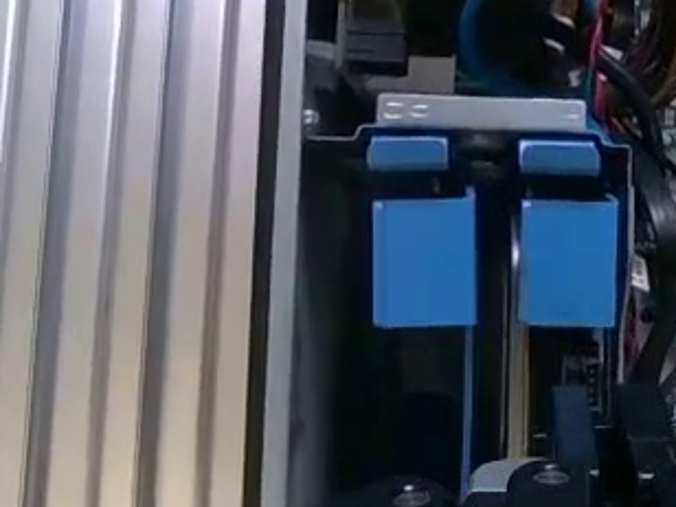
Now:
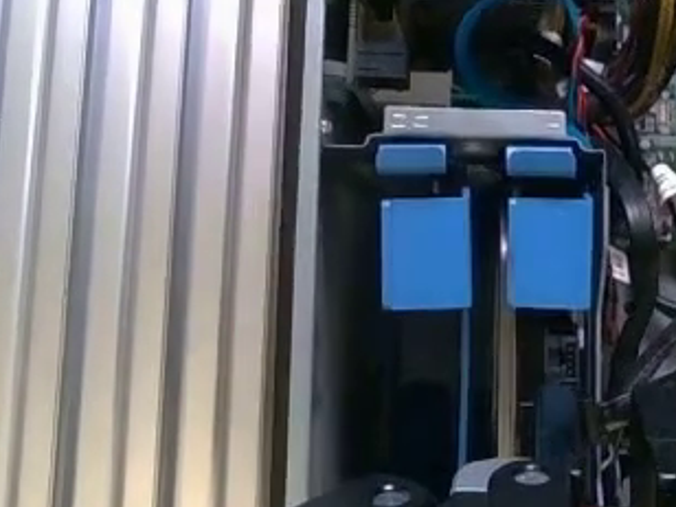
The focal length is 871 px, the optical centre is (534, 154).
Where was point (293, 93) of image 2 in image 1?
[270, 75]
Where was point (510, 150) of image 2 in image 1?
[523, 144]
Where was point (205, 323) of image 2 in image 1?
[187, 330]
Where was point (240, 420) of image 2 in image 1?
[225, 435]
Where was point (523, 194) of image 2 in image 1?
[538, 194]
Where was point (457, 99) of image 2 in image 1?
[461, 87]
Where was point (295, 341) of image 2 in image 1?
[271, 364]
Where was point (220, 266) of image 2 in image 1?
[204, 269]
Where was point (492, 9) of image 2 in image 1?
out of view
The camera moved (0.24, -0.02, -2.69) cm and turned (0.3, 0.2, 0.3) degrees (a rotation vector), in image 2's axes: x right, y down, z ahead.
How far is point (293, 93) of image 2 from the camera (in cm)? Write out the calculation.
Same point in image 1: (270, 75)
Lens distortion: small
With the camera's turn undone = (270, 75) rotated by (-0.3, -0.2, -0.3) degrees = (266, 81)
Shift in x = 266 − 293 = -27 px
Pixels from centre = 266 − 534 = -268 px
Depth = (focal length × move right − pixels from centre × move ahead) ÷ shift = (871 × 0.24 − (-268) × (-2.69)) ÷ (-27) = (209.04 − 720.92) ÷ (-27) = -511.88 ÷ (-27) = 19.0 cm
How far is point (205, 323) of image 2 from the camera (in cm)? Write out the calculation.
Same point in image 1: (187, 330)
Lens distortion: small
With the camera's turn undone = (187, 330) rotated by (-0.3, -0.2, -0.3) degrees = (184, 337)
Shift in x = 184 − 205 = -21 px
Pixels from centre = 184 − 534 = -350 px
Depth = (focal length × move right − pixels from centre × move ahead) ÷ shift = (871 × 0.24 − (-350) × (-2.69)) ÷ (-21) = (209.04 − 941.5) ÷ (-21) = -732.46 ÷ (-21) = 34.9 cm
